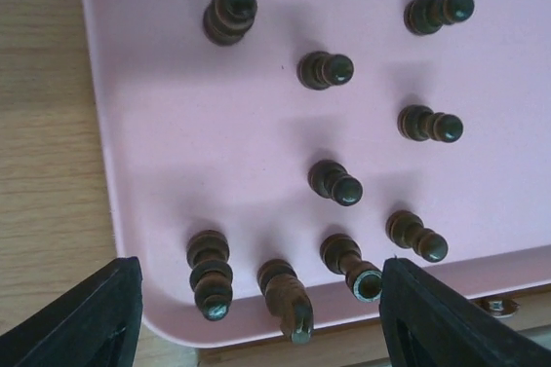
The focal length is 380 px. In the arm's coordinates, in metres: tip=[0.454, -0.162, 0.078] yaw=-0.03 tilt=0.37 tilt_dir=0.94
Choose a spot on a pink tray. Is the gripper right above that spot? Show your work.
Pink tray: pixel (215, 133)
Going straight down, the gripper lands at: (229, 210)
Gap right in the image ≈ -0.005 m
Gap up in the image ≈ 0.032 m
Image right, in the arm's axes = (cos(yaw), sin(yaw)) = (cos(-0.03), sin(-0.03)) = (1.000, -0.030)
Image up, in the arm's axes = (-sin(yaw), cos(yaw)) = (0.030, 1.000)
Move = gap right × image right + gap up × image up = -0.005 × (1.000, -0.030) + 0.032 × (0.030, 1.000) = (-0.004, 0.032) m
New position = tip + move = (0.454, -0.162) + (-0.004, 0.032) = (0.450, -0.130) m
Distance to move = √((-0.004)² + 0.032²) = 0.032 m
Lined up (within 0.02 m)? 0.032 ≥ 0.02, so no
